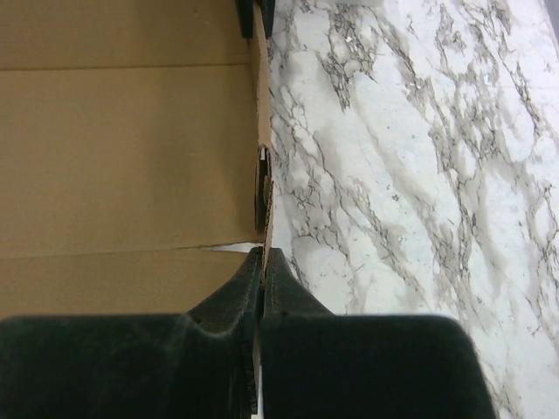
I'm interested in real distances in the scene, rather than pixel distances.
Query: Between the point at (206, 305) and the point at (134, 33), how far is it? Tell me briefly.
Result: That's roughly 263 mm.
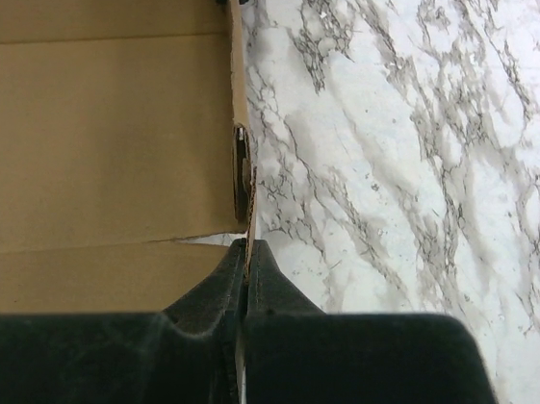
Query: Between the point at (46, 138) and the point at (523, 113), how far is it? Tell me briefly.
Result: That's roughly 471 mm.
